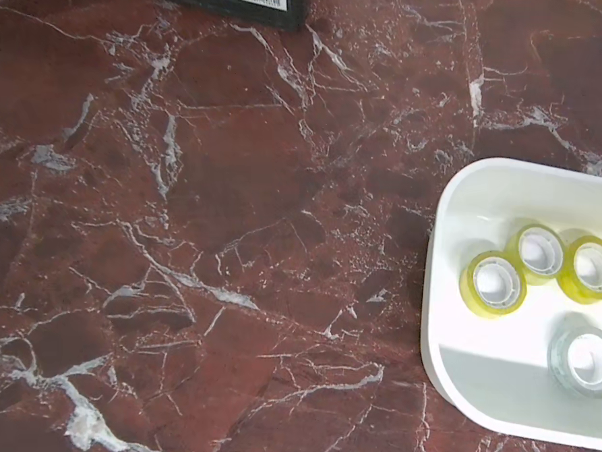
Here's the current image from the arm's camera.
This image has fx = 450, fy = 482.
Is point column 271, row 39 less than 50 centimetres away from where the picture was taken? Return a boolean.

True

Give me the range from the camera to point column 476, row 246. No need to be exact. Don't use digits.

Thirty-four centimetres.

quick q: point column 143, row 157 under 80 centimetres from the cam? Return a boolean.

True

